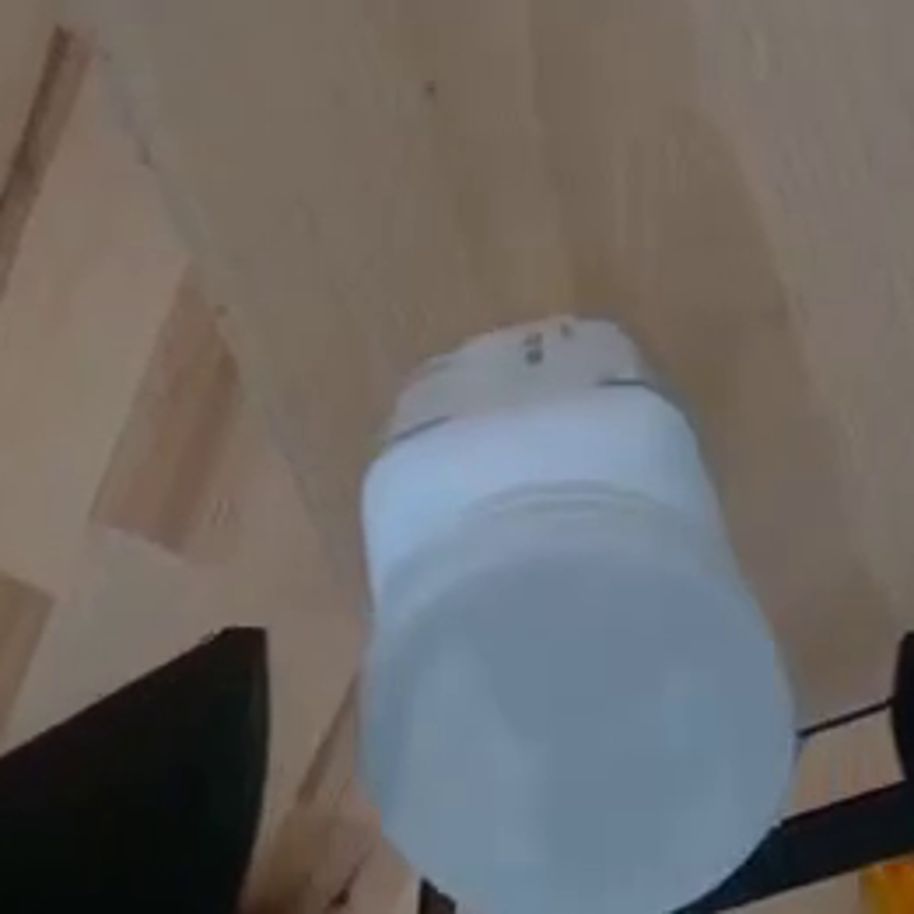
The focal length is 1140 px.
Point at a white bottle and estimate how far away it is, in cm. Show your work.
Pixel: (576, 681)
Opposite edges: (366, 706), (734, 562)
Size in the image = √((734 - 366)² + (706 - 562)²) = 395 px
Actual size ≈ 3.4 cm
Depth = focal length · actual size / size in the image = 1140 · 3.4 / 395 = 9.8 cm
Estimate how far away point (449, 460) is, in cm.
10.7
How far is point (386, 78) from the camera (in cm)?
16.1
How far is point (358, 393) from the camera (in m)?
0.175
